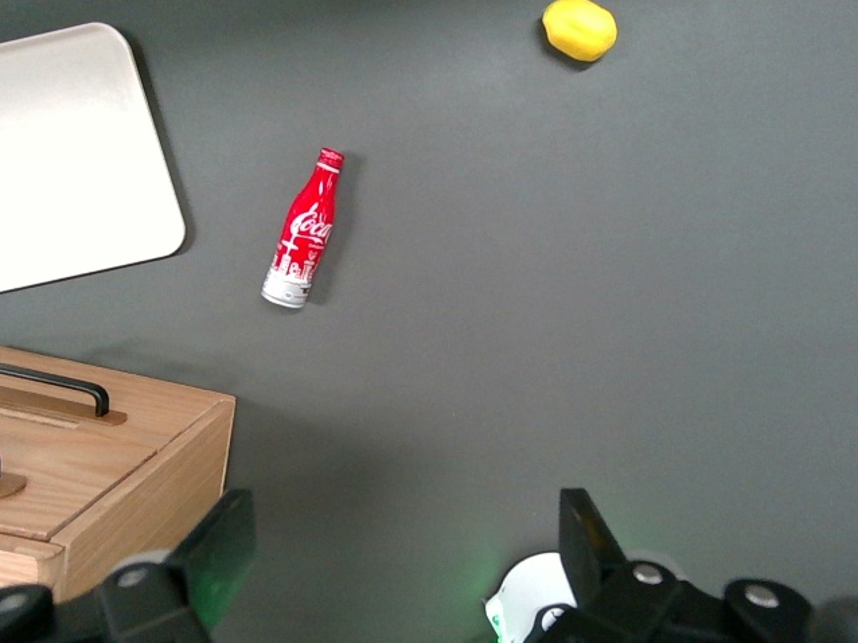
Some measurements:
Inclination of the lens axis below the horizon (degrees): 79
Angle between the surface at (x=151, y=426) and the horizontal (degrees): 89
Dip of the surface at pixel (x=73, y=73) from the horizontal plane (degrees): 0
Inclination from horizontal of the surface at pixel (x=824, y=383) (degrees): 0
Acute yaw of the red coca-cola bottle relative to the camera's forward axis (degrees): 17
